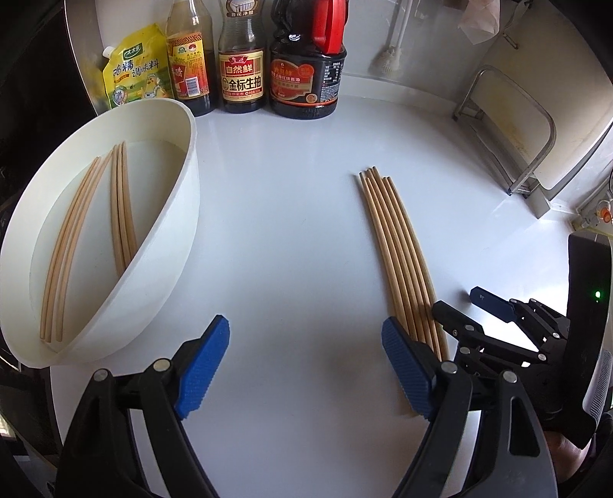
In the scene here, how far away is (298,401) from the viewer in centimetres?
14.5

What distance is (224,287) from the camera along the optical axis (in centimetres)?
17.7

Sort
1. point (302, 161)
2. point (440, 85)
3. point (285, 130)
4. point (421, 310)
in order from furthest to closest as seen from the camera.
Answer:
point (440, 85)
point (285, 130)
point (302, 161)
point (421, 310)

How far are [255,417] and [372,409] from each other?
3.42 inches

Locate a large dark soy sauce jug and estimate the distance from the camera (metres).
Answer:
[307,76], 0.221 metres

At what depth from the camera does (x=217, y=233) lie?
7.76 inches

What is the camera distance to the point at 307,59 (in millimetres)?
200

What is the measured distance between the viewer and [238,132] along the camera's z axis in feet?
0.860

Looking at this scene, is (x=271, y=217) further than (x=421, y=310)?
Yes

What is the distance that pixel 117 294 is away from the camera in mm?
87

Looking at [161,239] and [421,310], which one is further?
[421,310]

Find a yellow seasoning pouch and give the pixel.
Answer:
[132, 69]

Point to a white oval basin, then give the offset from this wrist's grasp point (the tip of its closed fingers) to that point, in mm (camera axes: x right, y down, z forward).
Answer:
(187,215), offset (-80, -63, 12)

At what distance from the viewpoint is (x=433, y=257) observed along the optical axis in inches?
8.16

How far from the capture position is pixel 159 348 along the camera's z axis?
0.489ft

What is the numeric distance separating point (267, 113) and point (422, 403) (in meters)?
0.354

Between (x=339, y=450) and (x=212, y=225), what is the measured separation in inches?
8.54

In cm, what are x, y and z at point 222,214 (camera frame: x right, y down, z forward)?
(-7.8, -3.9, 20.6)

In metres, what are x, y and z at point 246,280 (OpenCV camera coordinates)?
(-0.048, 0.019, 0.181)

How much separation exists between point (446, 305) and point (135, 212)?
11.17 inches
